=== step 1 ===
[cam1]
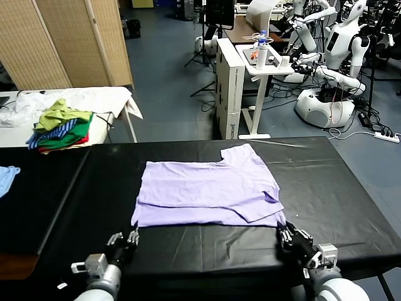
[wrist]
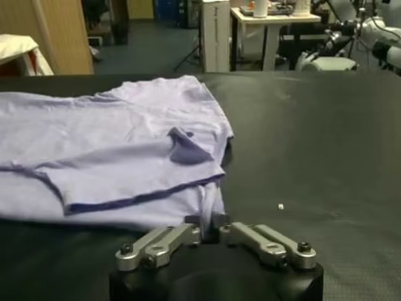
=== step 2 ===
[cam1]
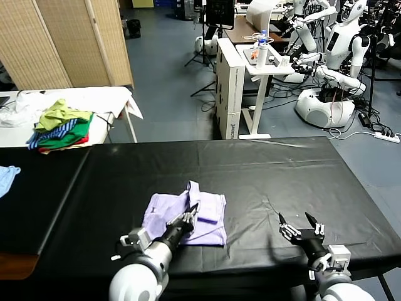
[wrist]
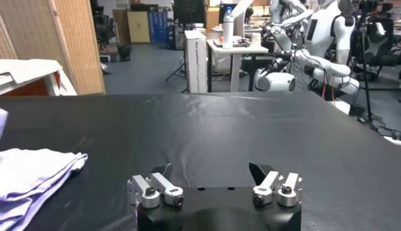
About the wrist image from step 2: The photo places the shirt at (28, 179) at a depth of 277 mm.
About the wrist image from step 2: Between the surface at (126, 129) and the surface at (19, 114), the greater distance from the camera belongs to the surface at (19, 114).
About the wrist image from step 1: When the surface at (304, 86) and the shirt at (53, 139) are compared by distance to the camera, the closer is the shirt at (53, 139).
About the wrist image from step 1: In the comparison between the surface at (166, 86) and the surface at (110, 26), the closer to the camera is the surface at (166, 86).
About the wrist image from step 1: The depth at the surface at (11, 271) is 203 mm.
